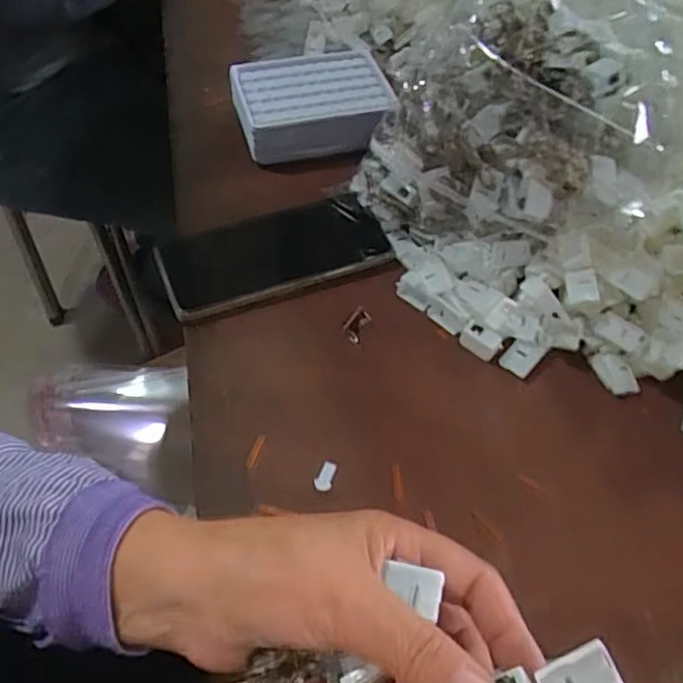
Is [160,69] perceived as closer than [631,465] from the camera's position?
No

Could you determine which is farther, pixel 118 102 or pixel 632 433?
pixel 118 102

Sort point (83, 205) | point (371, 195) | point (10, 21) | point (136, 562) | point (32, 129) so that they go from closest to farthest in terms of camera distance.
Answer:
point (136, 562), point (371, 195), point (10, 21), point (32, 129), point (83, 205)

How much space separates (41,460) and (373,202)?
0.965 feet

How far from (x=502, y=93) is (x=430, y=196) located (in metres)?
0.093

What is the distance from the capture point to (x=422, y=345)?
1.420 feet

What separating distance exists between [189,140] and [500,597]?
1.545 ft

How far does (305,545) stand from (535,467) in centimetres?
18.7

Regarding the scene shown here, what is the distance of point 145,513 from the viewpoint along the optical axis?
0.868 ft

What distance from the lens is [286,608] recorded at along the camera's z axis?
232 millimetres

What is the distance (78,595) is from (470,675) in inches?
6.20

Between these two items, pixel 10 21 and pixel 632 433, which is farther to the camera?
pixel 10 21

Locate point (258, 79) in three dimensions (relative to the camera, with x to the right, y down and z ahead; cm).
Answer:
(-7.6, -24.0, 56.0)

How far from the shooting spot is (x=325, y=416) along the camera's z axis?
0.394m

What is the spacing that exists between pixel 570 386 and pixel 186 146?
1.268 feet

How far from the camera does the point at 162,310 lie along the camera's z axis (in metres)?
1.173

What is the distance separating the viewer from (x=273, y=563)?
240 millimetres

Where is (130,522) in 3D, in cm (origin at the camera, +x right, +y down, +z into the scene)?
(-8.8, 7.5, 26.1)

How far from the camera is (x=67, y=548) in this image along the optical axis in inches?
10.17

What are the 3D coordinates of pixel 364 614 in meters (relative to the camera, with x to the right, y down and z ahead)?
(0.008, 0.099, 0.226)

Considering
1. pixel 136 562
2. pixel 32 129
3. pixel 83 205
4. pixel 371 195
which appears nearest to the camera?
pixel 136 562

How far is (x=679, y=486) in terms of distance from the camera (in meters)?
0.374

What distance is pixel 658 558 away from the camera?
346mm
